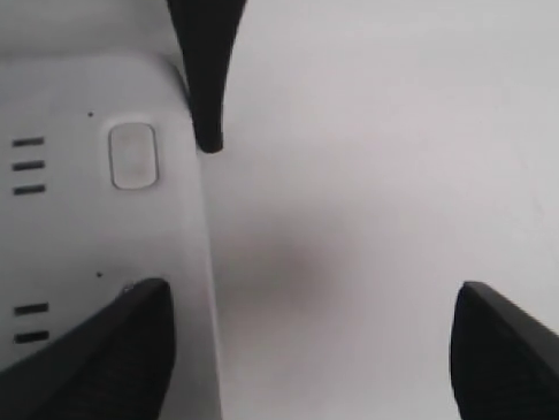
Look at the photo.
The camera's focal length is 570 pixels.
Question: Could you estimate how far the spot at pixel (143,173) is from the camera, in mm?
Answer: About 144 mm.

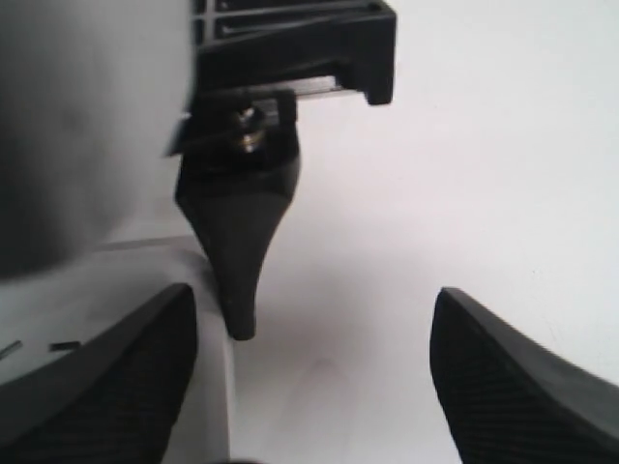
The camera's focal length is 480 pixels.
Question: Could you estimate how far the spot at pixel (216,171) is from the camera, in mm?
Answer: About 92 mm.

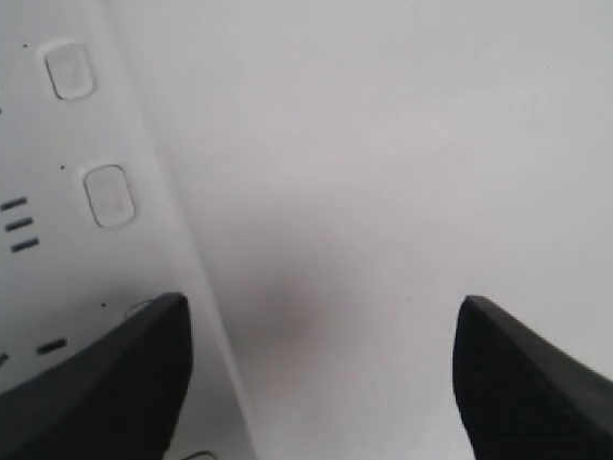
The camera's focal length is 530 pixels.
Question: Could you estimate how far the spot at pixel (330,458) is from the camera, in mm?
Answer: About 170 mm.

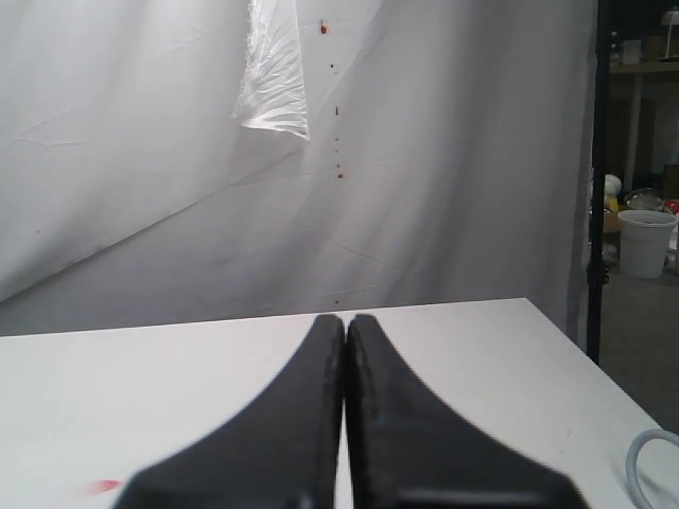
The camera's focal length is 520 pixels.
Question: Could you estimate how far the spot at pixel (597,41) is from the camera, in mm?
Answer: About 883 mm.

